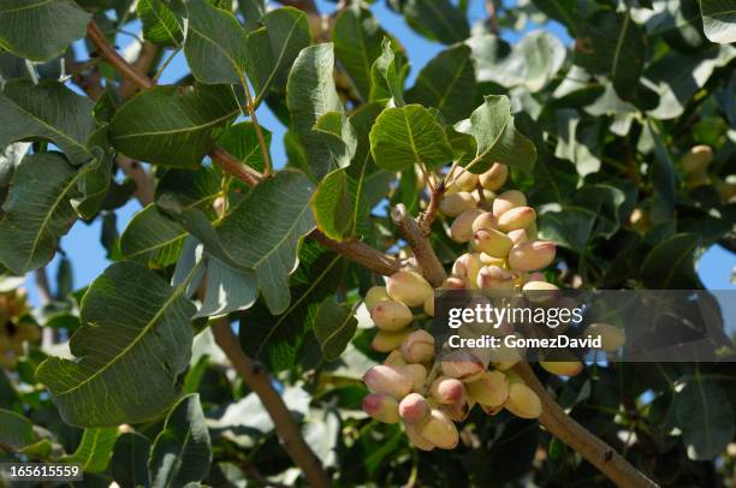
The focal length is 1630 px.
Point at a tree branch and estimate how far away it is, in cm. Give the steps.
Location: (245, 170)
Opposite edges: (87, 33), (392, 273)
Size in pixels = √((392 - 87)² + (273 - 33)²) = 388 px
True size ≈ 17.1 cm
Distance = focal length · true size / size in pixels = 1630 · 17.1 / 388 = 71.8 cm
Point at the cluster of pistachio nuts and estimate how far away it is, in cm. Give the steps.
Location: (474, 370)
Opposite edges: (414, 442), (505, 166)
Size in pixels = √((505 - 414)² + (442 - 166)²) = 291 px
True size ≈ 12.1 cm
Distance = focal length · true size / size in pixels = 1630 · 12.1 / 291 = 67.8 cm
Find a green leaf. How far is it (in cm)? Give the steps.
Location: (123, 350)
Opposite edges: (81, 426), (162, 279)
Size in pixels = √((162 - 81)² + (426 - 279)²) = 168 px
True size ≈ 7.2 cm
Distance = focal length · true size / size in pixels = 1630 · 7.2 / 168 = 69.9 cm
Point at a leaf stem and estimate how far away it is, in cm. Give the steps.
Location: (256, 125)
Opposite edges: (241, 72), (269, 174)
Size in pixels = √((269 - 241)² + (174 - 72)²) = 106 px
True size ≈ 4.7 cm
Distance = focal length · true size / size in pixels = 1630 · 4.7 / 106 = 72.3 cm
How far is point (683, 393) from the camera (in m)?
0.840
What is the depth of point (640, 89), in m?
0.928
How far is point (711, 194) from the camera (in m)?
0.942
